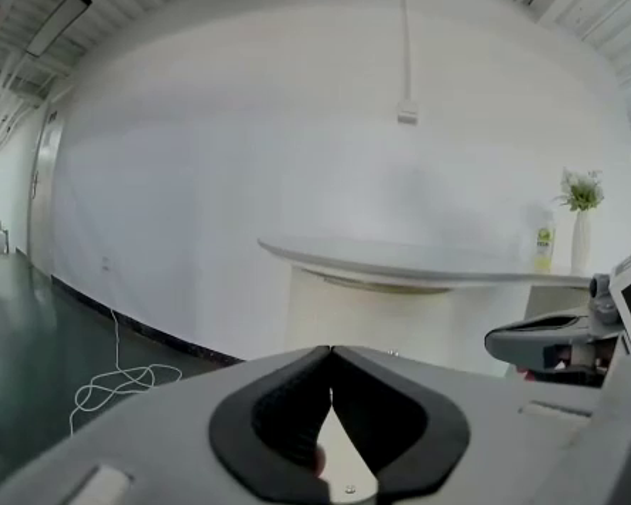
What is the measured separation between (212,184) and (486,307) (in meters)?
1.410

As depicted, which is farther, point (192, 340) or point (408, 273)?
point (192, 340)

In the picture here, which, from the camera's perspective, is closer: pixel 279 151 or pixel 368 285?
pixel 368 285

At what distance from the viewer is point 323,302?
0.369 metres

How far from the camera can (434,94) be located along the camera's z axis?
29.56 inches

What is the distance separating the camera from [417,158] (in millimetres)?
796

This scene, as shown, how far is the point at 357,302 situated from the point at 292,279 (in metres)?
0.171

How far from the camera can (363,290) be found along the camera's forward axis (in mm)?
334

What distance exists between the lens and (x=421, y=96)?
2.501 ft

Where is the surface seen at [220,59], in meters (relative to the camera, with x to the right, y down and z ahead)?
(-0.542, -1.062, 0.892)

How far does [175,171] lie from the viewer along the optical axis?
0.983 meters

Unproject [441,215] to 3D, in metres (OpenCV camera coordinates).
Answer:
(0.523, -0.153, 0.802)

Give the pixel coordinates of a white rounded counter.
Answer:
[415, 259]

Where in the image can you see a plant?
(583, 224)

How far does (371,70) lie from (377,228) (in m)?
0.746

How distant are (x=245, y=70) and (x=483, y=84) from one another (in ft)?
3.946

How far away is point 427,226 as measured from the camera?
81.6 cm

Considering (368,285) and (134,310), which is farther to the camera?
(134,310)

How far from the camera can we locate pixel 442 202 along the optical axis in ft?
2.610
